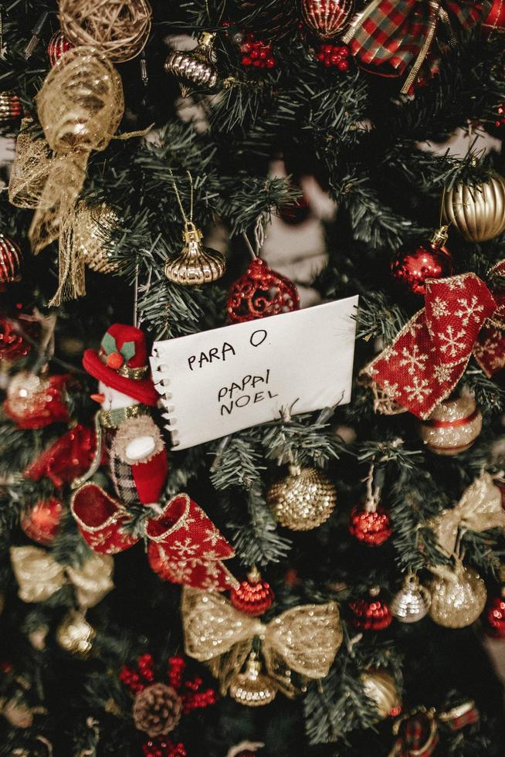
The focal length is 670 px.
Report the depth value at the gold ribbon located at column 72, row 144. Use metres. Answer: About 0.515 m
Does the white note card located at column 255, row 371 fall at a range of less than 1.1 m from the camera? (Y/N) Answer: Y
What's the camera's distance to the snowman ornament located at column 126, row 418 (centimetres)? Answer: About 61.4 cm
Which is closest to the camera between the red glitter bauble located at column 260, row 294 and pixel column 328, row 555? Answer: The red glitter bauble located at column 260, row 294
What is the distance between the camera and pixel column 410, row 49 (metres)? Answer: About 0.538 m
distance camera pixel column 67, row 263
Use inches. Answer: About 21.9 in
